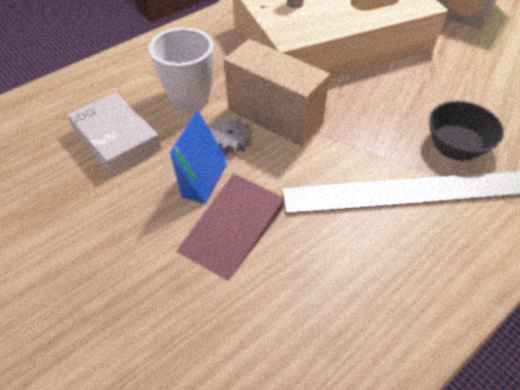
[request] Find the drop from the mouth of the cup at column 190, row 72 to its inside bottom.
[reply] roughly 61 mm
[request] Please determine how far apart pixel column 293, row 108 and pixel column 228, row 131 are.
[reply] roughly 74 mm
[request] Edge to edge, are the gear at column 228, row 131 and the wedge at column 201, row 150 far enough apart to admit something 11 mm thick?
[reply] nope
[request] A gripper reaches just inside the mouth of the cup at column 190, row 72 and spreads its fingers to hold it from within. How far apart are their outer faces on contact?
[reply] roughly 58 mm
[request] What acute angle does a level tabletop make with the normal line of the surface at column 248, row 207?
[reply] roughly 80°
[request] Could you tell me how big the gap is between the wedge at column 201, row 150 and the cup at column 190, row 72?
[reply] roughly 61 mm
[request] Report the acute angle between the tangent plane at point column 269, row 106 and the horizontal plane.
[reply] roughly 90°
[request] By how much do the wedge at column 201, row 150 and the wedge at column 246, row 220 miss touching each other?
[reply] roughly 8 mm
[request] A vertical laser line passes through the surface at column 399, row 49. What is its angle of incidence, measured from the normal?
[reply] roughly 90°
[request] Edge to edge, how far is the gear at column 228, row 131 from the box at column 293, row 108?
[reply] roughly 12 mm
